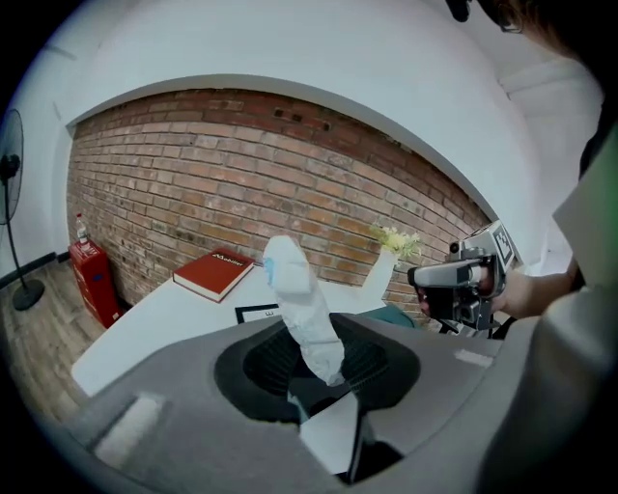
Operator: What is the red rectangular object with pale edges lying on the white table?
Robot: It is a thick hardcover book.
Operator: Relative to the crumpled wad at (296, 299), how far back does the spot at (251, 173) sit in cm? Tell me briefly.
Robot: The extra depth of the spot at (251, 173) over the crumpled wad at (296, 299) is 42.7 cm.
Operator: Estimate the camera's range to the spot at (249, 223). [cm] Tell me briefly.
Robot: From where the picture was taken, the spot at (249, 223) is about 55.6 cm away.
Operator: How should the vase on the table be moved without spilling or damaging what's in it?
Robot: Grip it gently around its body and keep it upright so the flowers don't fall out.
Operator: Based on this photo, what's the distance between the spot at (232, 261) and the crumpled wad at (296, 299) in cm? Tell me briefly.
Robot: Going straight from the spot at (232, 261) to the crumpled wad at (296, 299) covers 50.5 cm.
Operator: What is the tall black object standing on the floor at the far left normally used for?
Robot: Blowing air to cool people
